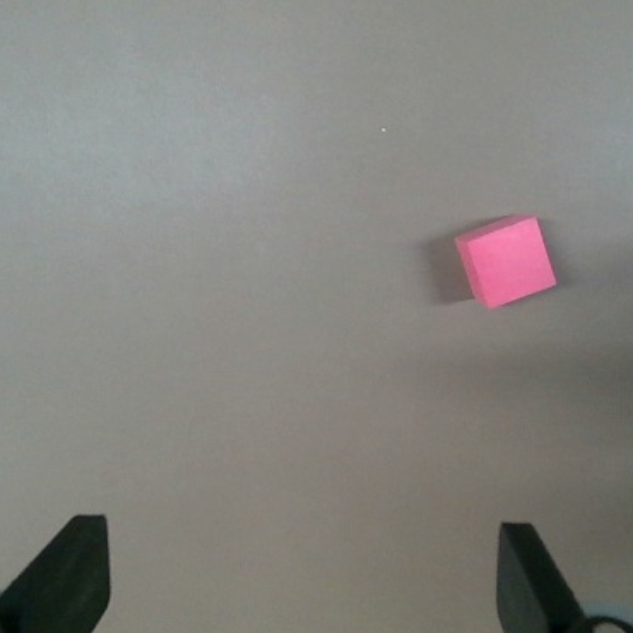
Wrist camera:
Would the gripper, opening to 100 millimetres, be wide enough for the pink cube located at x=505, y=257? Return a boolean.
true
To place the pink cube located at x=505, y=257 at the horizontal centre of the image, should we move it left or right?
left
